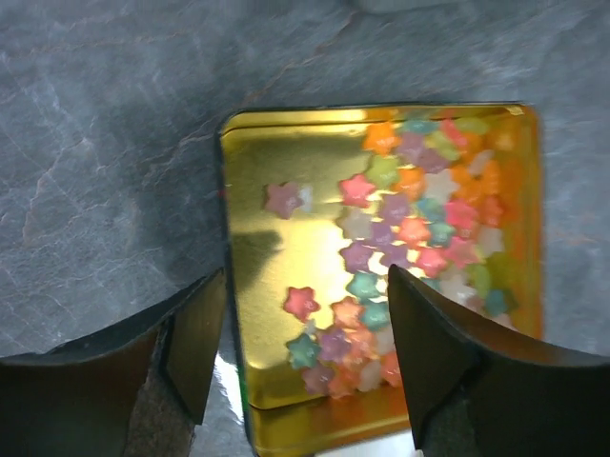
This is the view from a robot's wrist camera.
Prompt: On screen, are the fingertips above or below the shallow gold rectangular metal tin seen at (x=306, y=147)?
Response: below

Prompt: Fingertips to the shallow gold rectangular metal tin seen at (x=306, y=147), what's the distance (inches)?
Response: 3.6 inches

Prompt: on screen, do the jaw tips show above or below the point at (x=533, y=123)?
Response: below

